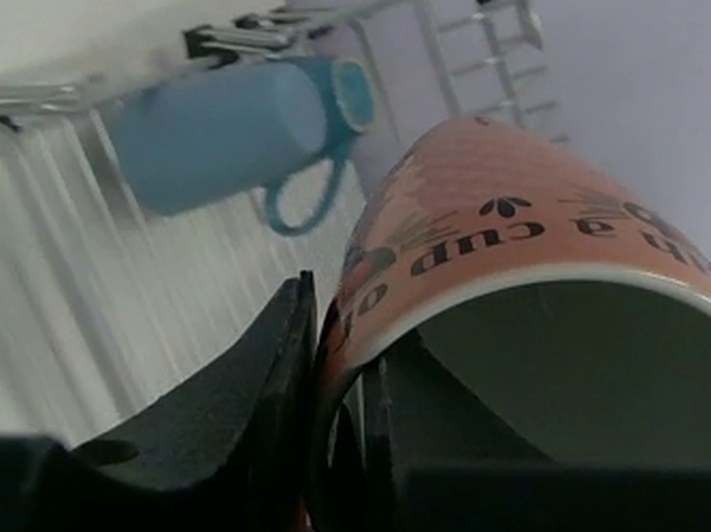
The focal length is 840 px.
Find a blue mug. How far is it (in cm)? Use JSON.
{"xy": [216, 135], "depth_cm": 45.3}
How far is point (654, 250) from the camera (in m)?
0.11
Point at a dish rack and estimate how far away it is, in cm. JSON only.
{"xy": [103, 301], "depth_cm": 50.5}
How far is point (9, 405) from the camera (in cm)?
42.9
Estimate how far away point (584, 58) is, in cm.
78.2
